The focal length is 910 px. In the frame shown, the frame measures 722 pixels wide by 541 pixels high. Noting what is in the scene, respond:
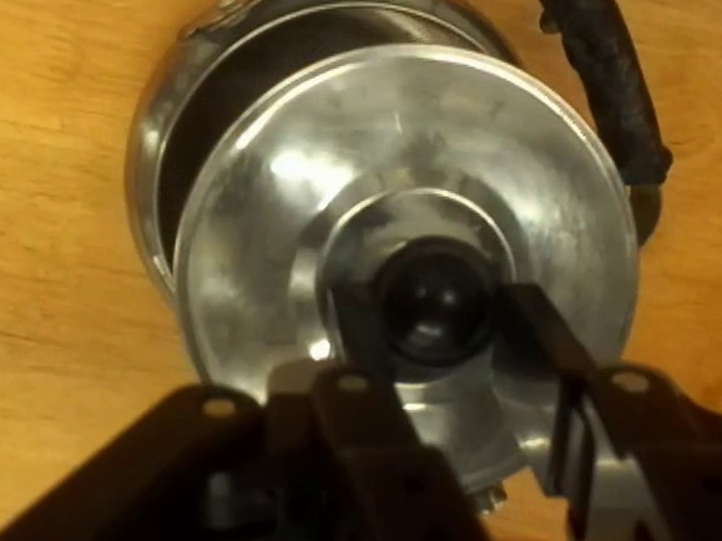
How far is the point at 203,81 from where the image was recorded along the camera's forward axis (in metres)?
0.223

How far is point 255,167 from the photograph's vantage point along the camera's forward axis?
0.174 m

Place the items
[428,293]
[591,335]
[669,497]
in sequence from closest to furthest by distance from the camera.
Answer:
[669,497] < [428,293] < [591,335]

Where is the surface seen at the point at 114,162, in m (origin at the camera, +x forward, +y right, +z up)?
(0.279, -0.077, 0.034)

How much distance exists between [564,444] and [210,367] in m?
0.078

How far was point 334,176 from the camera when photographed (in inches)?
6.92

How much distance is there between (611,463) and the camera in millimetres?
113

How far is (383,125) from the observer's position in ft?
0.573

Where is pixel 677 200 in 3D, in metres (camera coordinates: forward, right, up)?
(0.311, 0.103, 0.023)

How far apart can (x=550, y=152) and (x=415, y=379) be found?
52mm

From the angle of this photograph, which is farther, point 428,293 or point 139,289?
point 139,289

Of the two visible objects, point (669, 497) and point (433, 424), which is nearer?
point (669, 497)

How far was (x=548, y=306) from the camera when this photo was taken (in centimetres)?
15.9

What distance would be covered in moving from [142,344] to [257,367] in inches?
5.01

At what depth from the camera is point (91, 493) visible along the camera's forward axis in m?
0.100

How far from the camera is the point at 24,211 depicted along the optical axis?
0.919ft

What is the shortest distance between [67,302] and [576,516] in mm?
205

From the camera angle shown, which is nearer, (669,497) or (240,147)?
(669,497)

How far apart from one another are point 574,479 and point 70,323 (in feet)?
0.672

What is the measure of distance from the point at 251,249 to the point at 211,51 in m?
0.070

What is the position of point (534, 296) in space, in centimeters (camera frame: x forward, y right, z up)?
(16.3, 3.0, -0.4)

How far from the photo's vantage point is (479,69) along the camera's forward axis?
0.175 m

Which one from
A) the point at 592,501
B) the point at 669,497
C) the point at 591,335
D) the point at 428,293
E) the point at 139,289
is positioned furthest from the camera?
the point at 139,289
